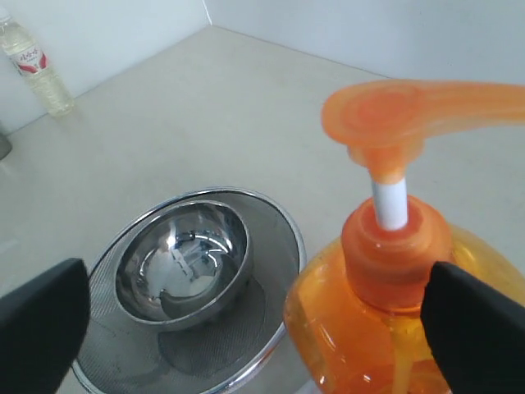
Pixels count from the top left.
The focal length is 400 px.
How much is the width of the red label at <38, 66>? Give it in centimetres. Best guess: 5.7 centimetres.
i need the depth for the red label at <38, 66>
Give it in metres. It's roughly 0.813 metres from the lens.
